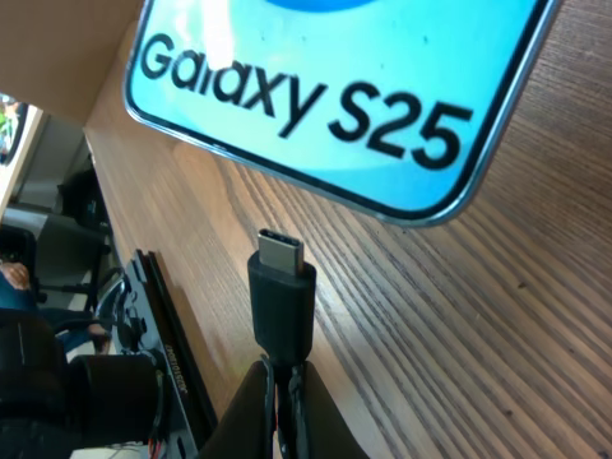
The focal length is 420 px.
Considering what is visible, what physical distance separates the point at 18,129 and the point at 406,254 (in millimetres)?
1744

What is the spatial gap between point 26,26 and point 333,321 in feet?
2.01

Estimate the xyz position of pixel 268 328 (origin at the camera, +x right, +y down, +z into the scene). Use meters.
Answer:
(-0.008, 0.022, 0.090)

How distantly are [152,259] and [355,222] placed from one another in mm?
243

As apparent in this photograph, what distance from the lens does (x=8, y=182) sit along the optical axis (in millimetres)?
1567

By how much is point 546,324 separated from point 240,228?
215 mm

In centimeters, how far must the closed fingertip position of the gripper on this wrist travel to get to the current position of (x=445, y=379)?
12.5

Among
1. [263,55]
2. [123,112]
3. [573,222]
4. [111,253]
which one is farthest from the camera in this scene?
[111,253]

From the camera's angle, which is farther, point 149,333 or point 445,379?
point 149,333

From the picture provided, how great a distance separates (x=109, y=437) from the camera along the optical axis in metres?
0.26

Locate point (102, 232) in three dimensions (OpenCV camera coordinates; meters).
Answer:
(-1.112, 0.017, 2.197)

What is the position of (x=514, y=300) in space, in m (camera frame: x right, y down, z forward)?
(0.088, 0.030, 0.180)

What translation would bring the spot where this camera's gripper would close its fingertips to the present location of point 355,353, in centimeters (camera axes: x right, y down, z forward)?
(3.2, 3.4, 13.4)

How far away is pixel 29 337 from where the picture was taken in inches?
9.61

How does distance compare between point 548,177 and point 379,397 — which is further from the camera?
point 379,397

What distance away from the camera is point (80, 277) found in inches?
92.78

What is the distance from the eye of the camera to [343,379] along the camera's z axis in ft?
0.76

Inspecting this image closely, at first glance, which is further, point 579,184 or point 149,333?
point 149,333

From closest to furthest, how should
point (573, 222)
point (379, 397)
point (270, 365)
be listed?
point (270, 365), point (573, 222), point (379, 397)

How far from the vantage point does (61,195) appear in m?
1.97

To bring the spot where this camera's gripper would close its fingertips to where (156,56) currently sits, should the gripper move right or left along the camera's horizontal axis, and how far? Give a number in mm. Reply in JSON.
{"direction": "left", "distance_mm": 23}

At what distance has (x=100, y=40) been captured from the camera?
0.61m

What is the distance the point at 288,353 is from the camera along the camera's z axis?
3.58 inches

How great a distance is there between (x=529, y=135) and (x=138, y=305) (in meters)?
0.32

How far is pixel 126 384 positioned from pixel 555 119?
0.30 meters

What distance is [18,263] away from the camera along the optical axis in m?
1.95

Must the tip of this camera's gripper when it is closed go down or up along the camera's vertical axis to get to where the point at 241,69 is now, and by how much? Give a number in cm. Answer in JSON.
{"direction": "up", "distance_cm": 6.1}
